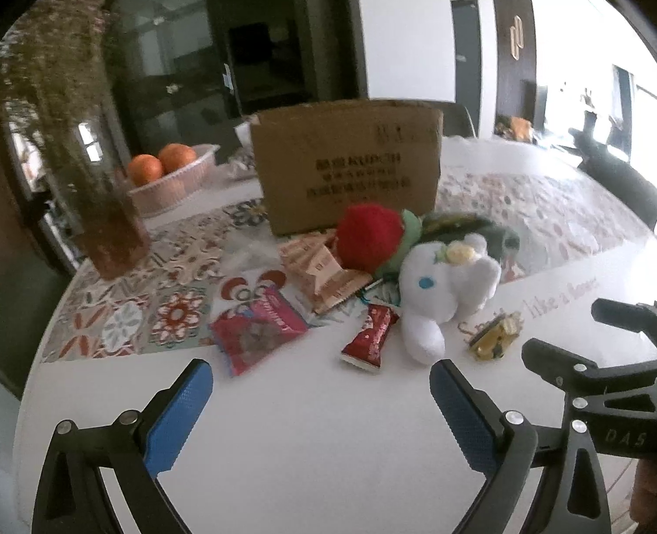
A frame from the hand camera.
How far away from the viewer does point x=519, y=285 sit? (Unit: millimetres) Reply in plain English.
About 256 mm.

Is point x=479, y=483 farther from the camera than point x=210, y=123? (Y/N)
N

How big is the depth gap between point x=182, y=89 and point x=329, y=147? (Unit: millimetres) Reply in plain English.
Close to 868 mm.

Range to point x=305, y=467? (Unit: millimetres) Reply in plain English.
Its depth is about 150 mm.

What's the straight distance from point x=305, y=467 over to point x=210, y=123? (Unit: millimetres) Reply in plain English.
I get 1712 mm.

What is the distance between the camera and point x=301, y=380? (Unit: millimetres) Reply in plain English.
It's about 205 mm away.

